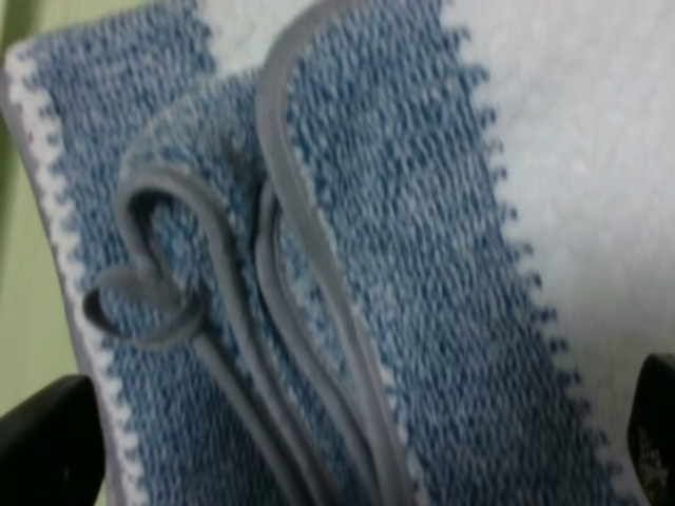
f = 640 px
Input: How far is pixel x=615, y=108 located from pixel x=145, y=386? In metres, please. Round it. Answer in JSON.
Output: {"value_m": 0.13}
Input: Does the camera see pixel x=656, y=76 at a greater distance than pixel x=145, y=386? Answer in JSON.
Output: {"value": false}
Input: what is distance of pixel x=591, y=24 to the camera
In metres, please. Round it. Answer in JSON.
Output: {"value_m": 0.14}
